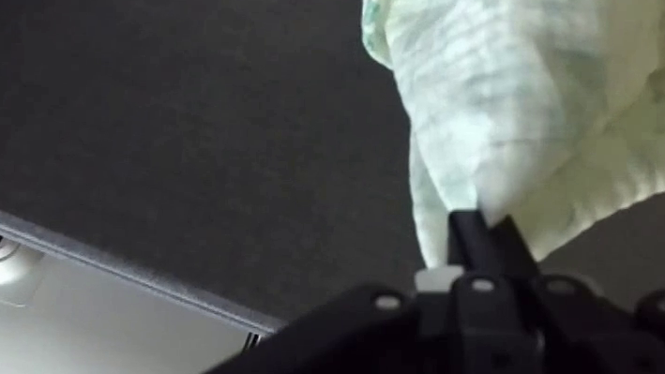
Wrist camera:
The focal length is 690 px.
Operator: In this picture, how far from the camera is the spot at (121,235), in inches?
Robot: 21.3
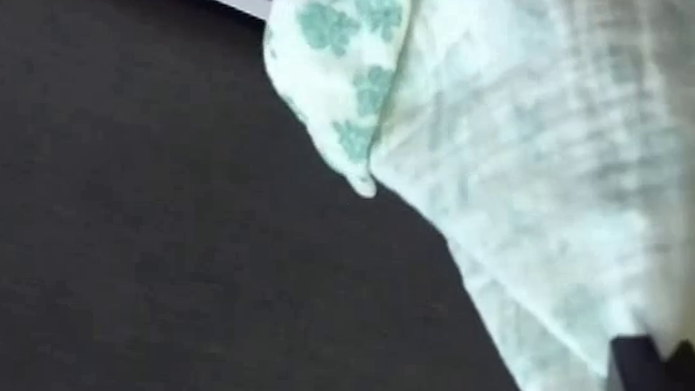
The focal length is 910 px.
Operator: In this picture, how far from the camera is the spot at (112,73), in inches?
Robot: 28.5
